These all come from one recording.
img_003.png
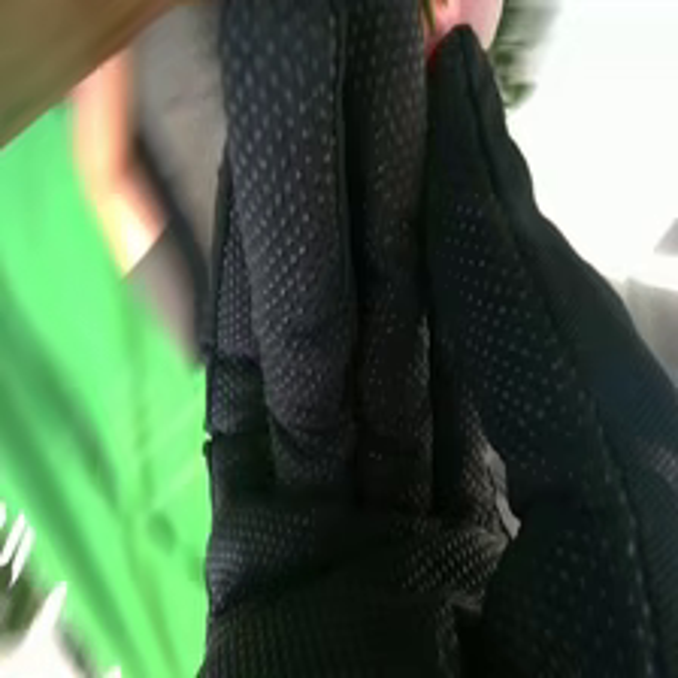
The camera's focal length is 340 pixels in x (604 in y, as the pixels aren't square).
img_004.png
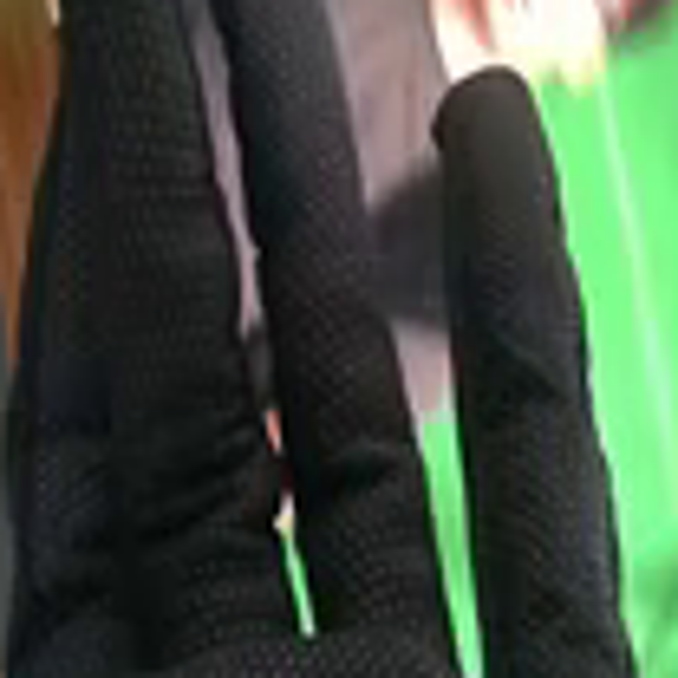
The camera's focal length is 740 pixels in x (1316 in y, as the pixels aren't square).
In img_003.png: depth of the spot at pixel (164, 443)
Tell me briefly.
Its depth is about 1.27 m.

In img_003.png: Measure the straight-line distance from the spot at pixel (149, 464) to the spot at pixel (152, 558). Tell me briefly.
My estimate is 0.24 m.

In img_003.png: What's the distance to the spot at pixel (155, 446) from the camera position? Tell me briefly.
1.27 m, roughly.

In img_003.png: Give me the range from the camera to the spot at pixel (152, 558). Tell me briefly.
Maybe 1.36 m.

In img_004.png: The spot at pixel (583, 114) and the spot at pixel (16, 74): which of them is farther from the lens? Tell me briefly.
The spot at pixel (583, 114) is further.

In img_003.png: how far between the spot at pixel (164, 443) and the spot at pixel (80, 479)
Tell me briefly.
About 0.34 m.

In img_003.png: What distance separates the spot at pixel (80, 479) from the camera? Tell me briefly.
Roughly 1.28 m.

